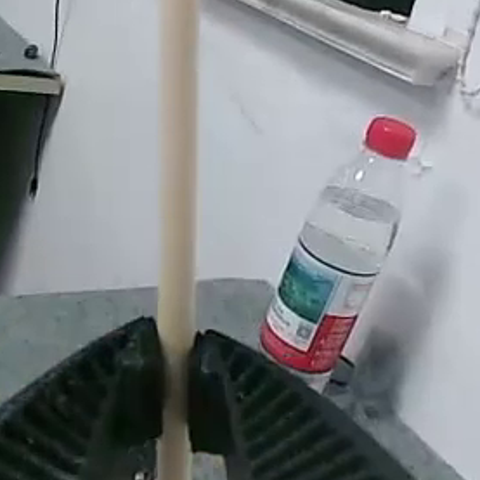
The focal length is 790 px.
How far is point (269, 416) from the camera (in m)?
0.101
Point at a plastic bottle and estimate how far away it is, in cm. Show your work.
Position in the image: (349, 229)
Endpoints: (304, 228), (382, 265)
Size in the image = √((382 - 304)² + (265 - 228)²) = 86 px
Actual size ≈ 5.8 cm
Depth = focal length × actual size / size in the image = 790 × 5.8 / 86 = 53.3 cm
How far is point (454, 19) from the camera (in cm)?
55.7
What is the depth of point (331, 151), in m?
0.642
